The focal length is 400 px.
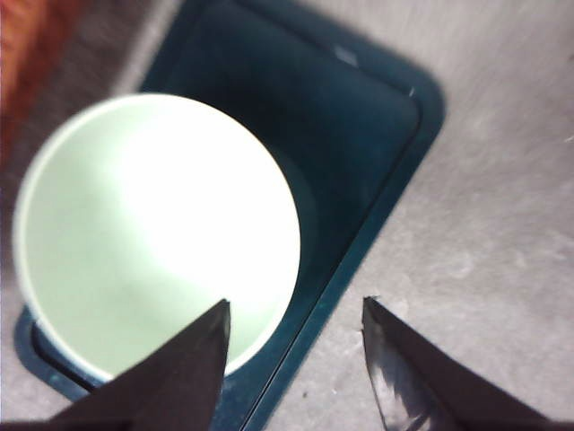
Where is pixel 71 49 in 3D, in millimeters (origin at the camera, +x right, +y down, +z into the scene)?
(-135, -100, 247)

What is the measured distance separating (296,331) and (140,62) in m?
0.184

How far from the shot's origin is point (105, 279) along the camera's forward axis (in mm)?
223

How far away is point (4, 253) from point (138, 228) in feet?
0.329

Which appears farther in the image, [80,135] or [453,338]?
[453,338]

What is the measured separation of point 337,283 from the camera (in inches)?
9.03

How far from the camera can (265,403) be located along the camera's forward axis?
0.773 feet

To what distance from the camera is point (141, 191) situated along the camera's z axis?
0.226 m

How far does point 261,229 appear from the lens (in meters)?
0.219

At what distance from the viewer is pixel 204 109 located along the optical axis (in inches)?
7.11

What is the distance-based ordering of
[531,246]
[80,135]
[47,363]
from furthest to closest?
[47,363] > [531,246] > [80,135]

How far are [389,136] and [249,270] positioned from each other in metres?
0.108

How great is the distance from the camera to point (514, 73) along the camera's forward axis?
0.729ft

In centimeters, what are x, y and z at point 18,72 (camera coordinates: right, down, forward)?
(-13.6, -7.0, 19.9)

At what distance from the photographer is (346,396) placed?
0.776 feet

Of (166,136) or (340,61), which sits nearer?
(166,136)

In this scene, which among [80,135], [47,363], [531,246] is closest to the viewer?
[80,135]

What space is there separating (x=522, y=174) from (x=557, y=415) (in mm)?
135

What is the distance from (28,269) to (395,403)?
0.178 meters

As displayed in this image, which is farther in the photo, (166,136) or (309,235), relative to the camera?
(309,235)

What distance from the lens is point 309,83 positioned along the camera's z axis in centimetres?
23.1

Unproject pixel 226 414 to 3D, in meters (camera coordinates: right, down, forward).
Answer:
(-0.040, 0.118, 0.241)

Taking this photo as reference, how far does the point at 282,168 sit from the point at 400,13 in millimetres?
108
